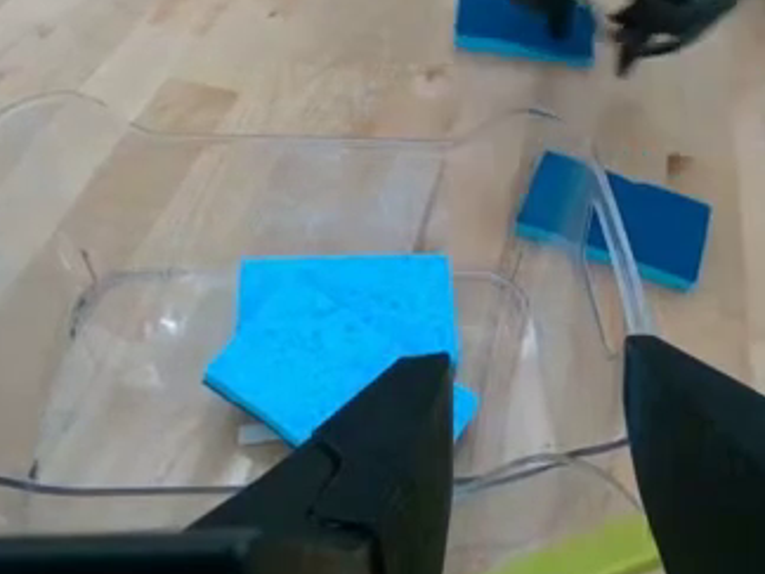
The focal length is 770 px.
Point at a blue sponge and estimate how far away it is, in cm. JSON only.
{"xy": [497, 29], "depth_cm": 55.8}
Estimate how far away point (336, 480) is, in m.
0.067
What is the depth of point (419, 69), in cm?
53.4
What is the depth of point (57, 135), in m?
0.453
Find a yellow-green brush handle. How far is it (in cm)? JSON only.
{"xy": [603, 556], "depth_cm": 22.0}
